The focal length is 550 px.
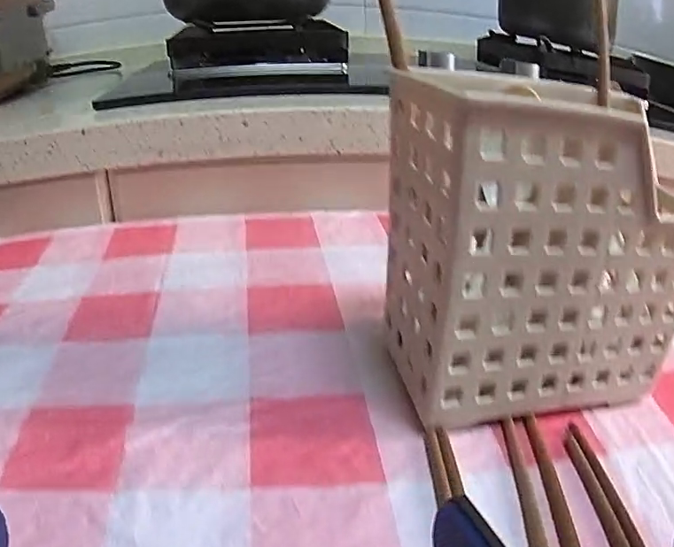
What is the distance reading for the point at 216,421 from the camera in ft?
0.791

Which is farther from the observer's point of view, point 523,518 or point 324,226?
point 324,226

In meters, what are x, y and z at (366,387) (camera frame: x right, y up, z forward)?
(0.015, -0.056, 0.271)

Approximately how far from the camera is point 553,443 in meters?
0.238

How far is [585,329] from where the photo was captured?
229mm

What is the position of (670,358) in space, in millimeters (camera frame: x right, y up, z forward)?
(223, -44, 309)

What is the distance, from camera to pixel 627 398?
0.261 m

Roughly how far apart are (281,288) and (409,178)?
149mm

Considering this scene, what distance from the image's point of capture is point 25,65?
2.167ft

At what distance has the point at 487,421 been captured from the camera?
0.814 ft

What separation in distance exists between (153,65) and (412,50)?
0.448m

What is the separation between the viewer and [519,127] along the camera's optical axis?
7.03 inches

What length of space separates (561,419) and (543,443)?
2.6cm

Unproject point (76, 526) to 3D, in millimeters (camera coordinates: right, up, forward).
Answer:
(-100, -98, 179)

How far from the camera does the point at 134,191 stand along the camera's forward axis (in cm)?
44.9

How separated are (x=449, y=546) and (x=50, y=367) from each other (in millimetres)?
247

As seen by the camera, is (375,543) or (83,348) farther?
(83,348)

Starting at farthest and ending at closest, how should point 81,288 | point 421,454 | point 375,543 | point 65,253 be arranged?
point 65,253 > point 81,288 > point 421,454 > point 375,543

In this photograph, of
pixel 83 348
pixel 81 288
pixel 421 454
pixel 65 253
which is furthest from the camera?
pixel 65 253

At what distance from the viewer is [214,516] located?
19.3cm

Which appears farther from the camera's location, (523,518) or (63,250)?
(63,250)

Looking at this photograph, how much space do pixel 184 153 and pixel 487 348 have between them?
299 millimetres

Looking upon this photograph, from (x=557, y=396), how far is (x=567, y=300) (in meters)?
0.054
